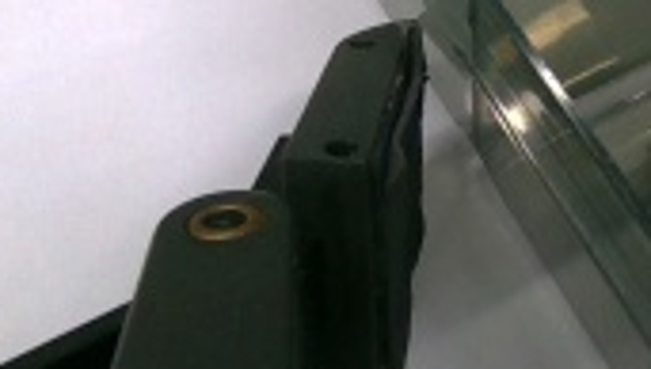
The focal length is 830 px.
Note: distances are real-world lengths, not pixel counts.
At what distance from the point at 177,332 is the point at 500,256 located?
0.188ft

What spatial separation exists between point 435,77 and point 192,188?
3.6 centimetres

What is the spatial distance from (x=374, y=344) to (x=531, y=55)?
0.097 ft

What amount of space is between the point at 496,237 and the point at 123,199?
0.162 feet

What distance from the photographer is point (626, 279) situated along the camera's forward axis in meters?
0.067

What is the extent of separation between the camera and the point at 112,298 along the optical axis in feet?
0.370

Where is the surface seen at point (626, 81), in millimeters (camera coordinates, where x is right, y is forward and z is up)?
(42, 111, 14)

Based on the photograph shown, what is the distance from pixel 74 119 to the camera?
0.406 feet

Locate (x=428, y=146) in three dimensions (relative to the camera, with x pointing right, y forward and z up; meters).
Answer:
(0.014, 0.114, 0.005)

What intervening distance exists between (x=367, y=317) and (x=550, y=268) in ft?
0.121

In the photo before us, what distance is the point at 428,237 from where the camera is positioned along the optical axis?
0.109 meters

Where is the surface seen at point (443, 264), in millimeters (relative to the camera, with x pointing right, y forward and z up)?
(15, 108, -10)

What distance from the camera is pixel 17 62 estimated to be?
129 millimetres

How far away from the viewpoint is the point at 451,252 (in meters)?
0.108

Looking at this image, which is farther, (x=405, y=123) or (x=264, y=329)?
(x=405, y=123)

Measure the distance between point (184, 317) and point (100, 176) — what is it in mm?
63

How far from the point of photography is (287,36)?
12.5 cm

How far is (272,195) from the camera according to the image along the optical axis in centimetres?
7.4

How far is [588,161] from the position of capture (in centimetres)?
6.6
